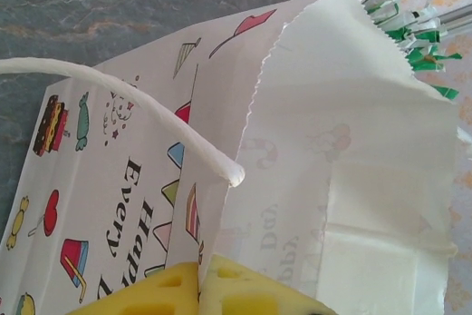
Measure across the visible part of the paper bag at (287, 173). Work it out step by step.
Physical size ≈ 29.3 cm
Endpoints: (21, 174), (451, 173)
Size in the image = √((451 - 21)² + (174 - 173)²) = 430 px
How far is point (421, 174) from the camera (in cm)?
18.9
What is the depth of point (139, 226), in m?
0.132
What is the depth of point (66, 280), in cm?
17.3
